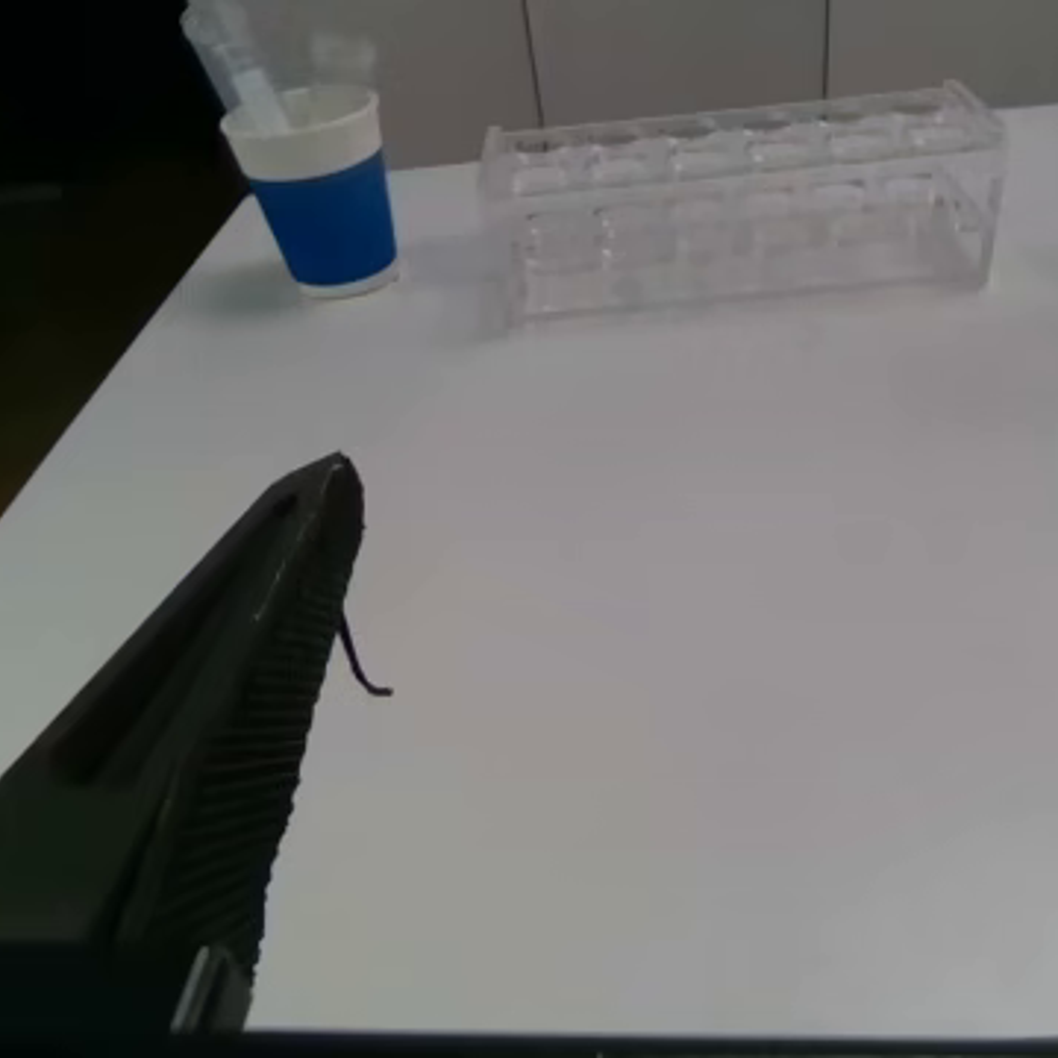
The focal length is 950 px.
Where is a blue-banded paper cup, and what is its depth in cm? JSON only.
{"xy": [312, 166], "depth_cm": 45.9}
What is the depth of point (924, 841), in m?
0.24
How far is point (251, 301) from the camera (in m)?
0.52
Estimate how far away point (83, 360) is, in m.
2.14
